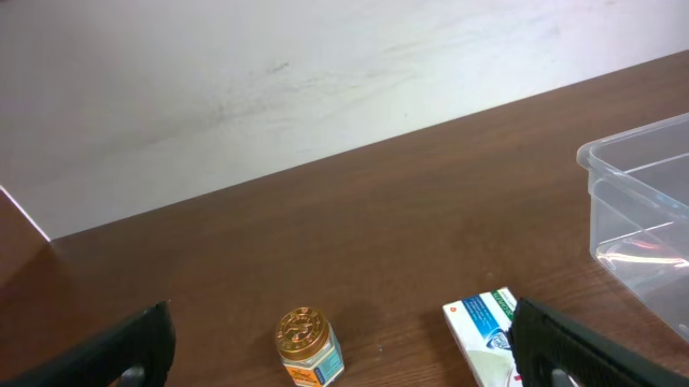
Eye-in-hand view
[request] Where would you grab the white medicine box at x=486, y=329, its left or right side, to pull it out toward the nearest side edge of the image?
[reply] Right
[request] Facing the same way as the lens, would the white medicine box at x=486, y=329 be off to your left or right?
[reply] Right
